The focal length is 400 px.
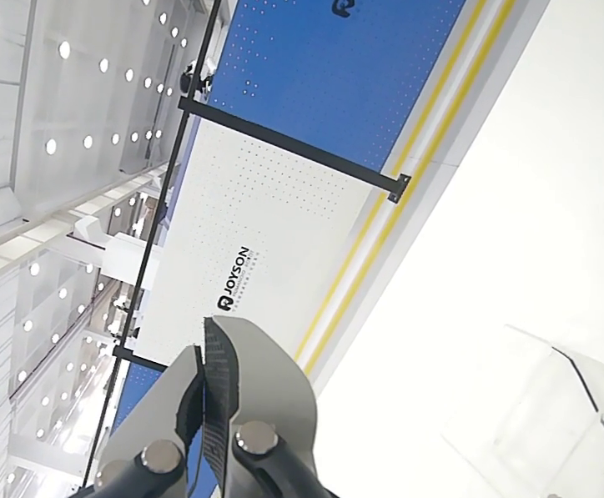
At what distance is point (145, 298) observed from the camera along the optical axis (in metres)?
2.027

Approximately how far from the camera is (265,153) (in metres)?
1.925

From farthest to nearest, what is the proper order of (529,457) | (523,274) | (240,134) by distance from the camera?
(240,134)
(523,274)
(529,457)

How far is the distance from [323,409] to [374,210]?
1.601 m

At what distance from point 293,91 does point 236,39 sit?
0.333m

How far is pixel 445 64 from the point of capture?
2.071m

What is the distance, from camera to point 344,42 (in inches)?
77.61

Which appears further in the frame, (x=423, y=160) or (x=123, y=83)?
(x=123, y=83)

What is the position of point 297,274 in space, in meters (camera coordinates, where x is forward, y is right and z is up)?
(2.070, -0.036, -0.155)

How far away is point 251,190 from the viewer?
1.939 meters

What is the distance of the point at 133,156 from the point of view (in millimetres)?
7599

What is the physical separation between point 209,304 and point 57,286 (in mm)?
5062

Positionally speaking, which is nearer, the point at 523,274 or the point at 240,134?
the point at 523,274

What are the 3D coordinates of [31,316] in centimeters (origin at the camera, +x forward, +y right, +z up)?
(526.4, -403.5, -98.8)

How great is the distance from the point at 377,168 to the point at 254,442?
2.108m

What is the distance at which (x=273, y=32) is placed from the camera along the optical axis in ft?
6.267

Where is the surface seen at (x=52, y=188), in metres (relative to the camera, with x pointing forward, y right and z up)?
(5.635, -3.740, 0.934)

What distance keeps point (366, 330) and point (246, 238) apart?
143.3cm

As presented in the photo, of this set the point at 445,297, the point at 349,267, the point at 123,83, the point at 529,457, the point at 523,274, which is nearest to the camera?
the point at 529,457

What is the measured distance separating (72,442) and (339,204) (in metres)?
5.684

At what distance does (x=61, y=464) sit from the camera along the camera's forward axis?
477.1cm

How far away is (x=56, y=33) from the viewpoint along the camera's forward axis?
16.773ft
